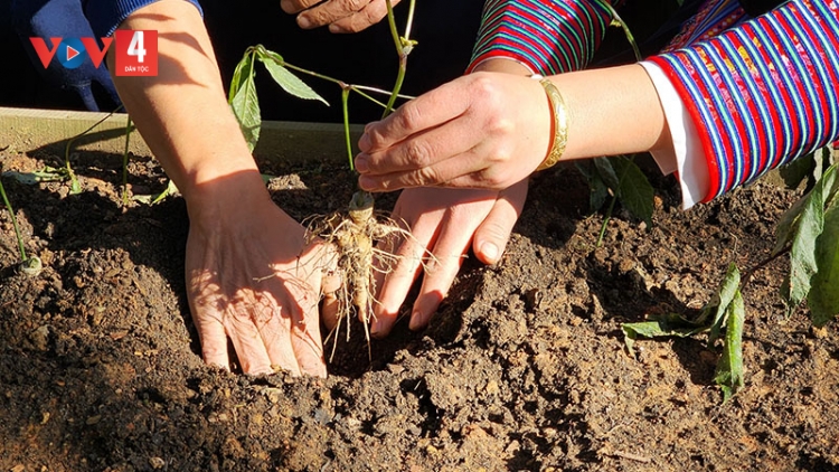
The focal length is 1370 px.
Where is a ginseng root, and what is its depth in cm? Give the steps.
Position in the image: (358, 256)
Endpoints: (333, 352), (360, 191)
Span in the image = sqrt((360 - 333)^2 + (352 - 191)^2) = 163 px
Actual span ≈ 14.7 cm
Distance from the camera = focal length * actual span / span in the image = 1370 * 14.7 / 163 = 123.6 cm
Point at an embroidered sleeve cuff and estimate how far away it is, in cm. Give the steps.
Position in the image: (681, 141)
Endpoints: (657, 65), (697, 201)
Span in the image = sqrt((697 - 657)^2 + (201 - 65)^2) = 142 px
Actual span ≈ 11.9 cm
Distance from the camera = focal length * actual span / span in the image = 1370 * 11.9 / 142 = 114.8 cm
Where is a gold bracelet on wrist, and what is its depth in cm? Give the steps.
Position in the image: (555, 124)
Endpoints: (552, 82), (555, 163)
Span in the image = sqrt((555 - 552)^2 + (163 - 82)^2) = 81 px
Actual span ≈ 6.5 cm
Distance from the camera = focal length * actual span / span in the image = 1370 * 6.5 / 81 = 109.9 cm
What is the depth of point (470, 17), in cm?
164.5
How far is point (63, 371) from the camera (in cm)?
114.3
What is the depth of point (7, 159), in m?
1.486
